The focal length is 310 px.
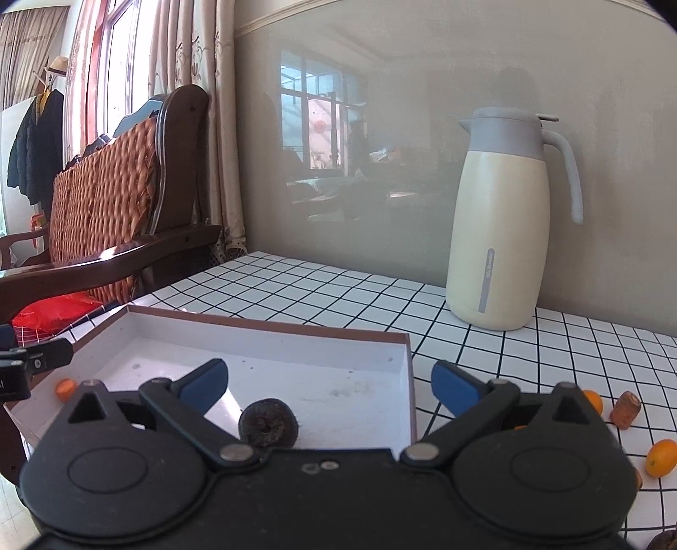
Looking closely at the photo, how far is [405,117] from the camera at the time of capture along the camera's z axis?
46.0 cm

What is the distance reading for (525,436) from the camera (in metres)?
0.055

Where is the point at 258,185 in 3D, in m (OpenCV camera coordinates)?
(-0.162, -0.231, 0.677)

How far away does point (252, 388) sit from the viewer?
27.7cm

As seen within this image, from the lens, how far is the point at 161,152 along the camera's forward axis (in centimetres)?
56.1

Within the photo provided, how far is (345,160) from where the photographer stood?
1.791 ft

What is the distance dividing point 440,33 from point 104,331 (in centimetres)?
64.6

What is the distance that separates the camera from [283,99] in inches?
22.41

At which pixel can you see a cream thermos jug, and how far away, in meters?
(501, 220), 0.315 meters

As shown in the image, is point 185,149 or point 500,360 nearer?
point 500,360

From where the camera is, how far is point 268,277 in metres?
0.543

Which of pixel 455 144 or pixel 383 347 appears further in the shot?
pixel 455 144

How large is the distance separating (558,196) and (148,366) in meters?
0.585

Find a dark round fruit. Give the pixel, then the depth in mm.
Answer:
(267,427), 172 mm

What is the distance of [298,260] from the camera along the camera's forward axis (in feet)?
2.058

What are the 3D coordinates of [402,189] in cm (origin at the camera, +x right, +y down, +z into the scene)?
(12.2, -16.6, 50.8)

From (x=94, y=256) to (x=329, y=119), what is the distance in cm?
51.2

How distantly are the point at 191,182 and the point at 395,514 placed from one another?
0.725 metres

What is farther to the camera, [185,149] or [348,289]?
[185,149]
